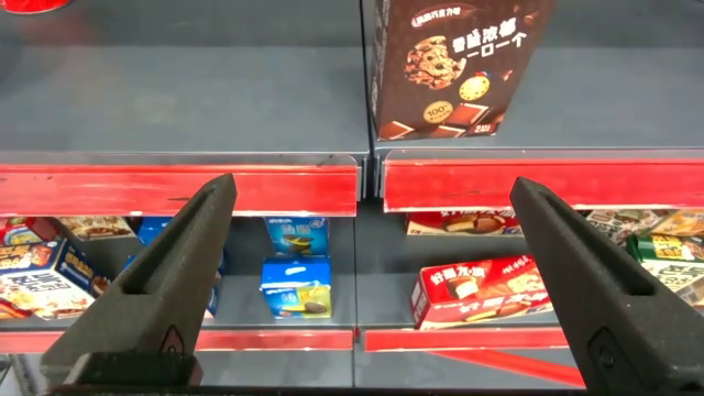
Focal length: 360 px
The spot at pixel (x=144, y=164) lies at a distance from the red pack seen at (x=479, y=292) of about 448 millimetres.
The spot at pixel (x=135, y=58) lies at roughly 340 millimetres from the camera.
The image puts the red pack seen at (x=479, y=292) at a depth of 512 millimetres.
A string stretched from the spot at pixel (x=66, y=19) to the dark brown cookie box seen at (x=457, y=66) would measure 402 millimetres.
